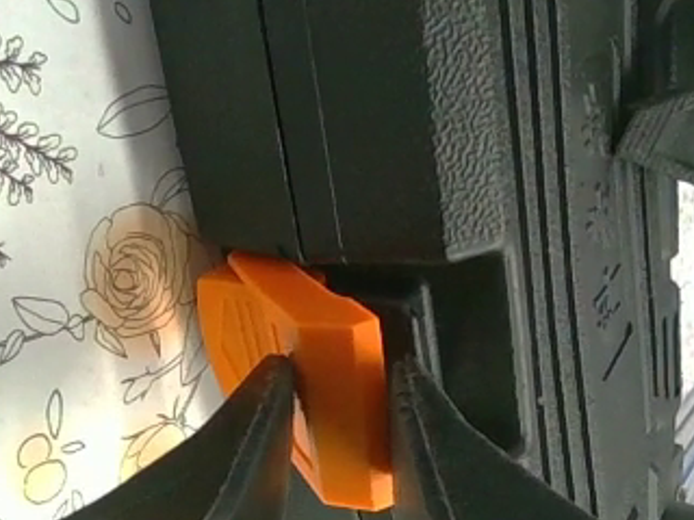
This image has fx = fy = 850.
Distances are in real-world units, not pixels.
the spot at pixel (322, 174) to the spot at pixel (502, 172) straight line: 3.0cm
the spot at pixel (109, 37) to the spot at pixel (211, 48) straight line: 2.0cm
the spot at pixel (50, 131) to the spot at pixel (189, 235) straight line: 3.9cm
the spot at pixel (296, 37) depth estimate: 13.4cm
distance from camera to the spot at pixel (109, 37): 15.2cm
distance camera to the spot at pixel (502, 172): 13.7cm
closest between the spot at pixel (189, 235) and the spot at pixel (211, 48): the spot at pixel (211, 48)
